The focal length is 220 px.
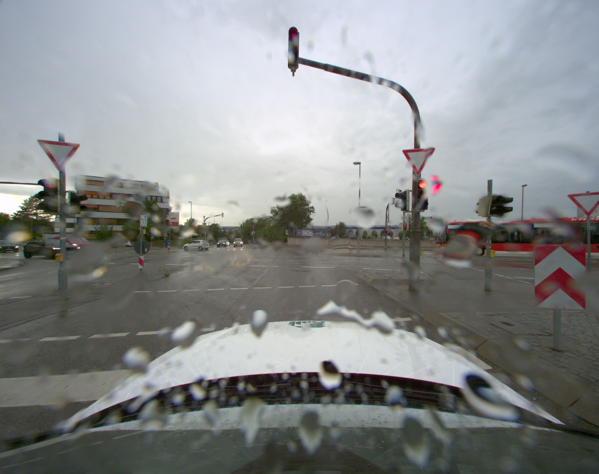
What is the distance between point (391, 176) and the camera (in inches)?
257

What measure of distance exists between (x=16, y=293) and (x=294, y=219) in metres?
42.5

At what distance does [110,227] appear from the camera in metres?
51.6

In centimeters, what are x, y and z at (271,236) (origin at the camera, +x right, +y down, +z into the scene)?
(-1016, 29, 7083)

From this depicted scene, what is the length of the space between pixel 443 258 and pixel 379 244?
1723cm

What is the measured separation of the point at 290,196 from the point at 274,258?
34738 mm

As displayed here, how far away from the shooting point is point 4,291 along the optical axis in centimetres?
716

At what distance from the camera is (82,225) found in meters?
53.7

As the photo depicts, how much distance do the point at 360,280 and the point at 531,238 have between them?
21558mm

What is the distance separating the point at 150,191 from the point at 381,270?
224 ft

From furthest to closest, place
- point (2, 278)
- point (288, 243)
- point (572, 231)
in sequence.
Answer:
1. point (288, 243)
2. point (572, 231)
3. point (2, 278)

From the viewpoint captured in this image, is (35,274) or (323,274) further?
(35,274)

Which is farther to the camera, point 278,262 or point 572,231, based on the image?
point 572,231

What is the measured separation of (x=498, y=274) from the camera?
2.98 meters

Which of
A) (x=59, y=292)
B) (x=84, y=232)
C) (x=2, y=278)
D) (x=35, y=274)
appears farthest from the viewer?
(x=84, y=232)

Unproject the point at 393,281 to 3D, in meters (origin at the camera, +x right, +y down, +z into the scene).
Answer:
(2.96, 1.49, 7.42)

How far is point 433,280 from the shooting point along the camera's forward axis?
754 cm

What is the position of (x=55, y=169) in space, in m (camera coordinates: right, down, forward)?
(-6.11, -1.61, 5.51)

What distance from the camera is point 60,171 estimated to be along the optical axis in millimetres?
5765

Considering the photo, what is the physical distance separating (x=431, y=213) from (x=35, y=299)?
10978 millimetres

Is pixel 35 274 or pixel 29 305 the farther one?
pixel 35 274

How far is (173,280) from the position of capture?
911cm

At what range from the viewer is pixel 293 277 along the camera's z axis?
8.55m
